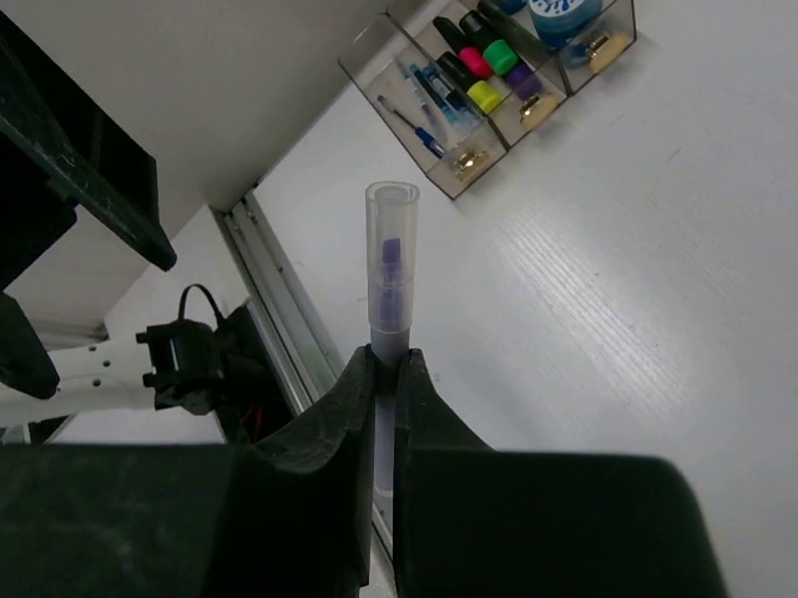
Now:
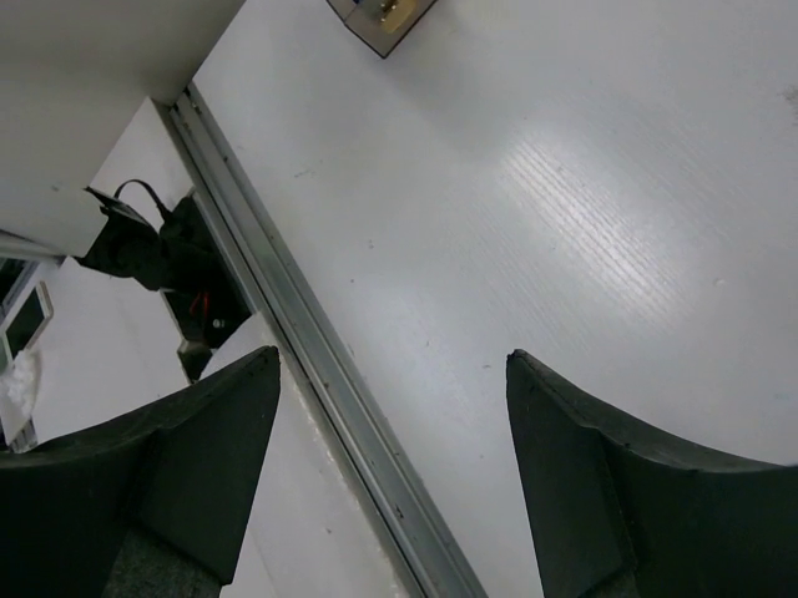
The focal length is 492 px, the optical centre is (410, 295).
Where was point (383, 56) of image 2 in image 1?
[452, 198]
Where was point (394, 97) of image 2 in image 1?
[463, 237]
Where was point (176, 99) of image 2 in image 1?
[232, 206]
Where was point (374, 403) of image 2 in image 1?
hidden
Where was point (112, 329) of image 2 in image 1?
[147, 429]
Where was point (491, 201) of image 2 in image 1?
[563, 349]
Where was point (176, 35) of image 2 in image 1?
[241, 150]
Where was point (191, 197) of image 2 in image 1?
[245, 307]
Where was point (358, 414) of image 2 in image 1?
hidden
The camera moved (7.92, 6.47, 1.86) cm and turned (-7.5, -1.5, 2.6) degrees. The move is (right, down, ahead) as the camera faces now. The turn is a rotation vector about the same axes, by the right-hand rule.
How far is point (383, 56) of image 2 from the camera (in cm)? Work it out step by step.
Match in image 1: (452, 198)
Lens distortion: small
With the camera's turn undone = (452, 198) rotated by (7.5, 1.5, -2.6) degrees = (461, 126)
Parallax in x = 461 - 383 = 78 px
Pixels from centre = 461 - 410 = 51 px
Depth = (focal length · move right - pixels from centre · move ahead) / parallax = (492 · 7.92 - 51 · 1.86) / 78 = (3896.64 - 94.86) / 78 = 3801.78 / 78 = 48.7 cm
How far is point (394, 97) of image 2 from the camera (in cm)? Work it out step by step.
Match in image 1: (463, 237)
Lens distortion: small
With the camera's turn undone = (463, 237) rotated by (7.5, 1.5, -2.6) degrees = (473, 167)
Parallax in x = 473 - 394 = 79 px
Pixels from centre = 473 - 410 = 63 px
Depth = (focal length · move right - pixels from centre · move ahead) / parallax = (492 · 7.92 - 63 · 1.86) / 79 = (3896.64 - 117.18) / 79 = 3779.46 / 79 = 47.8 cm
